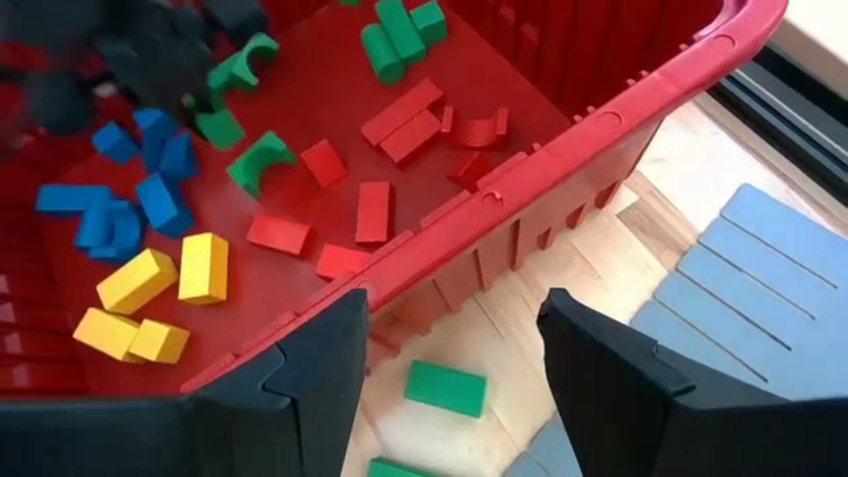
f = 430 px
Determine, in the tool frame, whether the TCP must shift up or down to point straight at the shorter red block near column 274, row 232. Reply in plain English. To aim directly at the shorter red block near column 274, row 232, the end effector must shift, in its own frame, down.
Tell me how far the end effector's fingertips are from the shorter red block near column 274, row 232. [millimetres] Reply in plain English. The separation between the fingertips and the shorter red block near column 274, row 232 measures 342mm.
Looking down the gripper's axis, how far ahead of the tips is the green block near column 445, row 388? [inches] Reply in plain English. In the gripper's forward direction, the gap from the tips to the green block near column 445, row 388 measures 7.3in.
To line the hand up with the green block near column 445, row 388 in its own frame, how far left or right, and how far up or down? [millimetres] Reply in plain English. To line the gripper up with the green block near column 445, row 388 in its own frame, it should move 8mm to the right and 182mm down.
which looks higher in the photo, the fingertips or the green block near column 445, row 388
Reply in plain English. The fingertips are higher in the photo.
